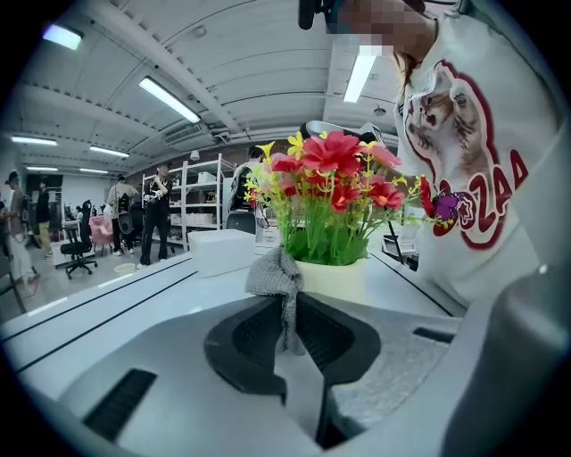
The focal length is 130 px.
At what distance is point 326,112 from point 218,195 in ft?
8.39

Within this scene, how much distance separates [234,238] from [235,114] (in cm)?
324.5

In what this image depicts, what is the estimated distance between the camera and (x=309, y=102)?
1.92m

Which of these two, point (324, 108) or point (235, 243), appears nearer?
point (235, 243)

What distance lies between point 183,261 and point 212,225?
2.65 metres

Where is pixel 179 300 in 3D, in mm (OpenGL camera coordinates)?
(-157, -110, -151)

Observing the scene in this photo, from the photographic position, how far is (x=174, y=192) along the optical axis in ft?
9.30

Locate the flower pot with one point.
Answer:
(335, 278)

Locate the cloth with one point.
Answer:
(274, 274)

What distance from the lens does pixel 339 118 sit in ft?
7.38

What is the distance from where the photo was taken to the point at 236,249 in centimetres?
25.3

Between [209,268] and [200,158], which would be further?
[200,158]

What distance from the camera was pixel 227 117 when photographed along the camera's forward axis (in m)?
2.21

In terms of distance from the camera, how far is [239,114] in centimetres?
226.1

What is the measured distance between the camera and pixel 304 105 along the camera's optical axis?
6.630 ft

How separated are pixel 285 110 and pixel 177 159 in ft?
11.34

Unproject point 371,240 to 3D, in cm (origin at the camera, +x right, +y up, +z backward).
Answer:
(148.5, -26.1, -214.0)

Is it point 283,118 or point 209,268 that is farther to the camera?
point 283,118

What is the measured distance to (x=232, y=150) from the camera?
116.87 inches
